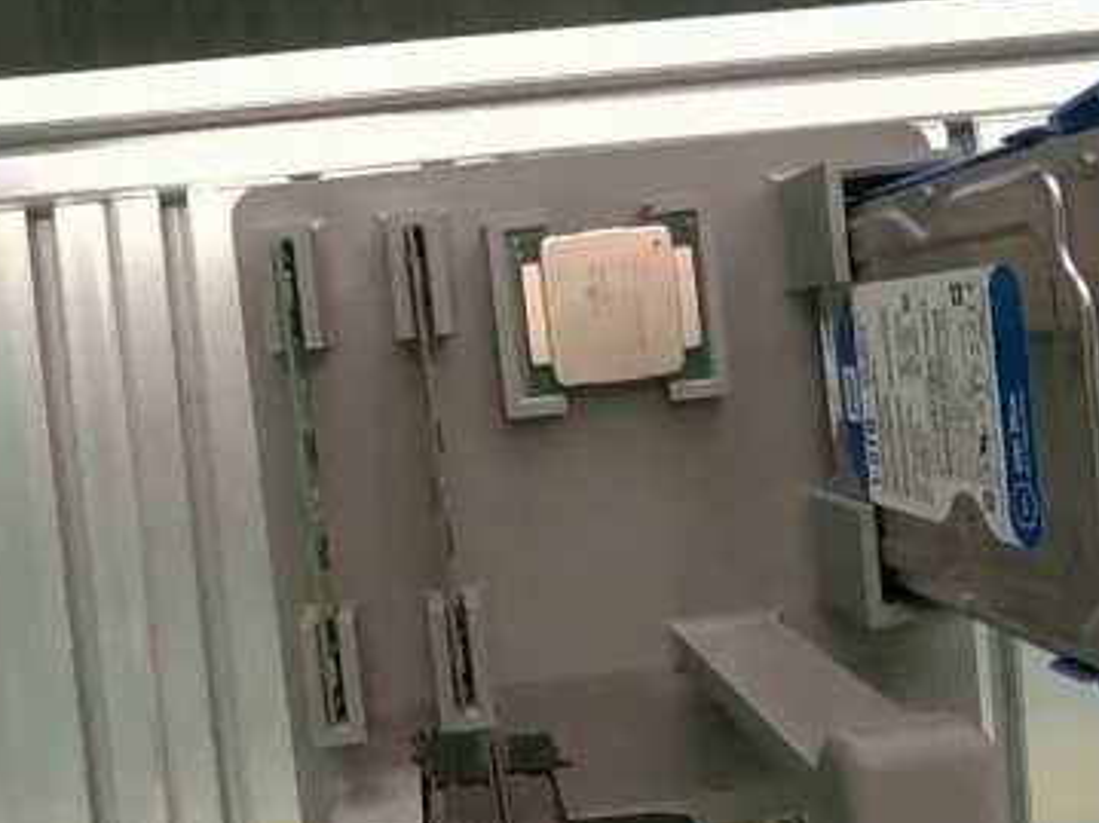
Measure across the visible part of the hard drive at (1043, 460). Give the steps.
True size ≈ 10.3 cm
Edge pixels: (1035, 139), (1049, 649)
Size in the image = √((1049 - 1035)² + (649 - 139)²) = 510 px
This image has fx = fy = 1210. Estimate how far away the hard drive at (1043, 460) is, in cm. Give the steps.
Depth = focal length × true size / size in the image = 1210 × 10.3 / 510 = 24.4 cm
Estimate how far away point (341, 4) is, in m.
1.195
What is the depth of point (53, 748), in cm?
36.2
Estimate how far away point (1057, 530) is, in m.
0.236
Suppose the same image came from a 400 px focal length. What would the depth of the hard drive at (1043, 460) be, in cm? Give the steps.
Depth = focal length × true size / size in the image = 400 × 10.3 / 510 = 8.1 cm
